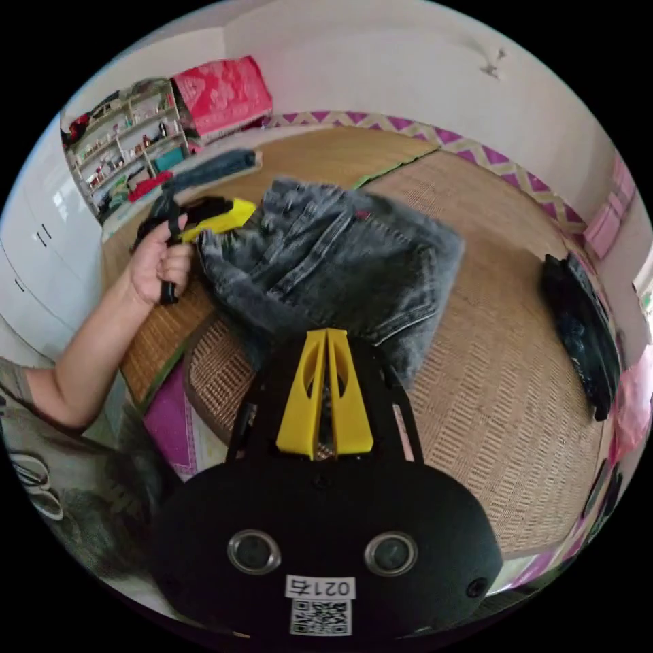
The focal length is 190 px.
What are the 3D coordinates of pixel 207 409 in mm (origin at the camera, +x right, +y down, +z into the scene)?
(-132, 82, 174)

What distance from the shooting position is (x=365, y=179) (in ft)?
1.599

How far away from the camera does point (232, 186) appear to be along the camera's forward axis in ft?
1.702

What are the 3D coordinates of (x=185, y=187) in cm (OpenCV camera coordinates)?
(-59.5, -59.6, 52.1)

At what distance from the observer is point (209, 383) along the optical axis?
186 millimetres

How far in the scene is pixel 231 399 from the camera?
0.592ft

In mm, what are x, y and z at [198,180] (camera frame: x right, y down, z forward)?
(-539, -623, 533)

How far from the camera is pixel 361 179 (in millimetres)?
493

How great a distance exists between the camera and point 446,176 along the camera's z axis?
61.0 cm

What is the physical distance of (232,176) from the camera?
22.54 inches

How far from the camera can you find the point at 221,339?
210mm

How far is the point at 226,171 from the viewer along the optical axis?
55.8cm
